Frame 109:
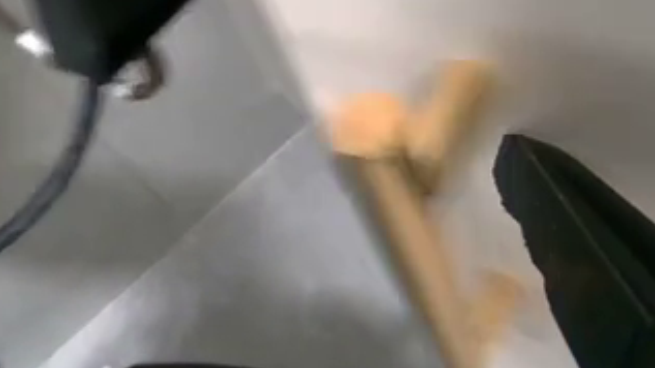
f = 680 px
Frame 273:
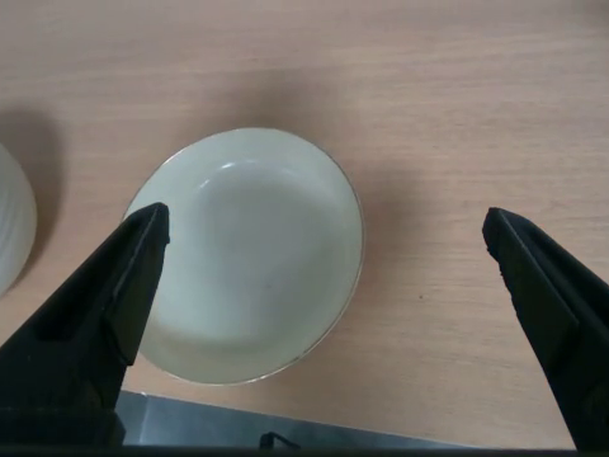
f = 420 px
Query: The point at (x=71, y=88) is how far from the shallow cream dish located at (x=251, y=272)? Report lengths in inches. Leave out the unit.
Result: 8.6
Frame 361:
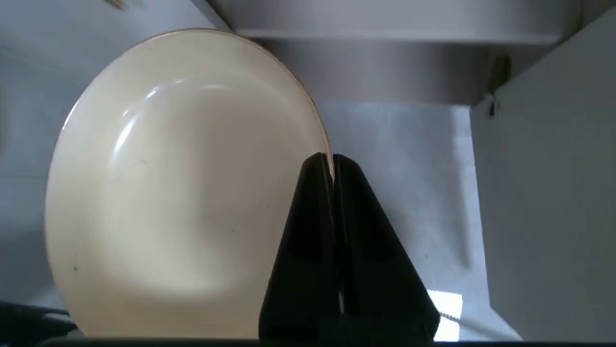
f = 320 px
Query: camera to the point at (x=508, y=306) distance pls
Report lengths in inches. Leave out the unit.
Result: 21.9
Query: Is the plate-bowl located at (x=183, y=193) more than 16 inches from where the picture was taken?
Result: No
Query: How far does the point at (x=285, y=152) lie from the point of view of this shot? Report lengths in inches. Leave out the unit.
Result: 6.9
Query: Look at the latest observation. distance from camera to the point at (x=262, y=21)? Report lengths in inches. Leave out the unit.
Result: 17.2
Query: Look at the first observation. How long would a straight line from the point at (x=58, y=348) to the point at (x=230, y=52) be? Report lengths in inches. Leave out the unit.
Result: 18.9
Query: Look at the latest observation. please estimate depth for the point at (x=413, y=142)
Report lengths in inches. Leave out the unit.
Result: 30.9
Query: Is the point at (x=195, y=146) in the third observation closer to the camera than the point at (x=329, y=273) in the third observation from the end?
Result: Yes
